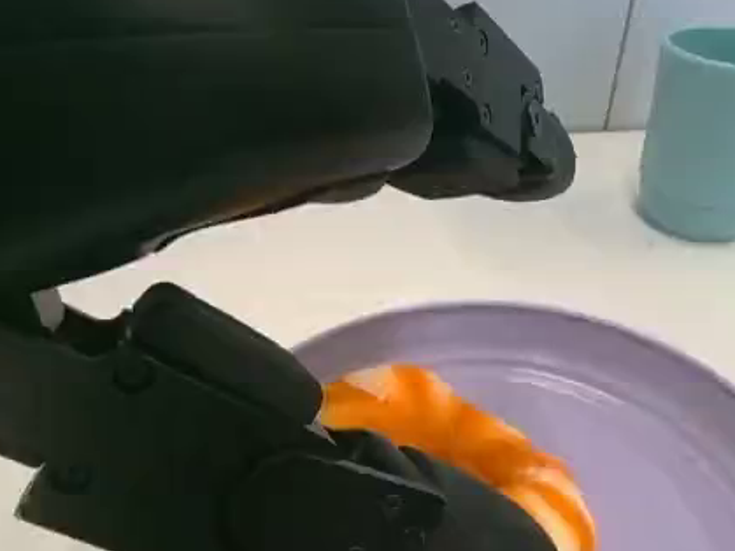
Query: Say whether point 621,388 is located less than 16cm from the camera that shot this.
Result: Nope
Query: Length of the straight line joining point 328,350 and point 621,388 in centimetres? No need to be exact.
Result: 12
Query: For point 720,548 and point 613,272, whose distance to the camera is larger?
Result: point 613,272
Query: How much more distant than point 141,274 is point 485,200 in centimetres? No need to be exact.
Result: 6
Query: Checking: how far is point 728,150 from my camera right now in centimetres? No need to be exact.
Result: 34
